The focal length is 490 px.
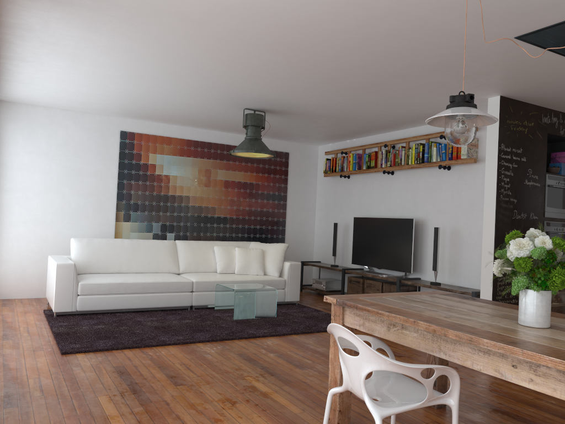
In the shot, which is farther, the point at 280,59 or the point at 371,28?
the point at 280,59

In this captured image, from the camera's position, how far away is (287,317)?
5.78 m

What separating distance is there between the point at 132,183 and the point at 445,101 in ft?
14.2

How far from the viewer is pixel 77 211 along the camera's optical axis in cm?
663

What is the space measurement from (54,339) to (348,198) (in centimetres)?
479

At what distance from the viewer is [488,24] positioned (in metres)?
3.20

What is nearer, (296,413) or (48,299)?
(296,413)

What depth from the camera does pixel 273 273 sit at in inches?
260

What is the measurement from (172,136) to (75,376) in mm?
4486

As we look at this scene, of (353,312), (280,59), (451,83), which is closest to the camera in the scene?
(353,312)

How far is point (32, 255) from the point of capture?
251 inches

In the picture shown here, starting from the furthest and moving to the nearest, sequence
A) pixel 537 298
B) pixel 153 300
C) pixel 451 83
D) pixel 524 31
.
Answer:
1. pixel 153 300
2. pixel 451 83
3. pixel 524 31
4. pixel 537 298

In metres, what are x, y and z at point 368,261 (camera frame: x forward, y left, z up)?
(6.99, -1.23, -0.71)

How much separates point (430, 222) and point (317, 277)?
8.85ft

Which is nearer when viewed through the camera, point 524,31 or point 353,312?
point 353,312

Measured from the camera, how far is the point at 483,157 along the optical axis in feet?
18.5

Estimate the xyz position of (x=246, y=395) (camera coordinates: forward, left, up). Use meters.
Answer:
(3.21, 0.24, -1.21)

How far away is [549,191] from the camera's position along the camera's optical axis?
5.27 m

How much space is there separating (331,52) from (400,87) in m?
1.15

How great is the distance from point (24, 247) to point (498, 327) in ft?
19.6

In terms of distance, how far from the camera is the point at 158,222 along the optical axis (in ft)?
23.5

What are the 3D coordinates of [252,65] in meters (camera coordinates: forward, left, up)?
(4.31, 0.26, 1.28)

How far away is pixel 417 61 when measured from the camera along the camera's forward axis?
157 inches
